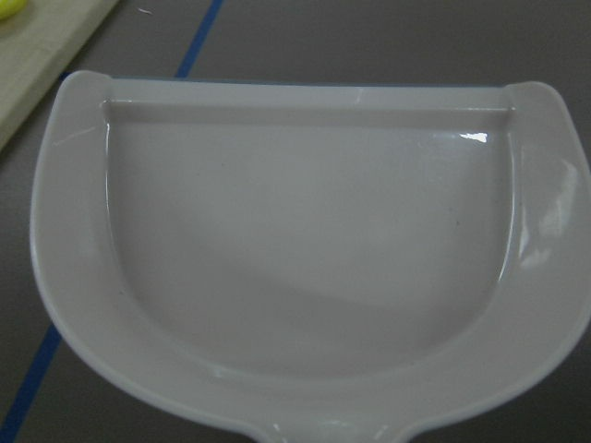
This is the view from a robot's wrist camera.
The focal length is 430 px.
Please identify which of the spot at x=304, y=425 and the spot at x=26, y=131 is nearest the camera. spot at x=304, y=425
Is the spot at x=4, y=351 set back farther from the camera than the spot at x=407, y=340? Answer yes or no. Yes.
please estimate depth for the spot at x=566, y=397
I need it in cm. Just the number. 23.2
